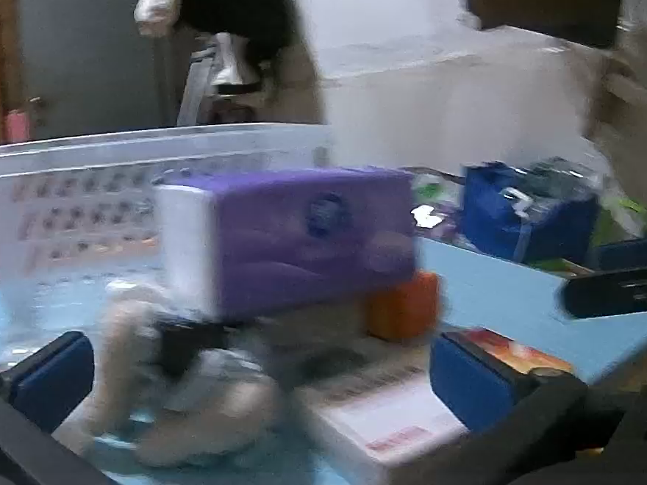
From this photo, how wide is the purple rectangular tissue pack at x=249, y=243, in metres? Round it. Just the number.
0.07
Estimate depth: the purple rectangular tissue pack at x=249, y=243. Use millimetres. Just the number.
256
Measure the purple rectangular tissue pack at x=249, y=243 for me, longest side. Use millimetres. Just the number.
137
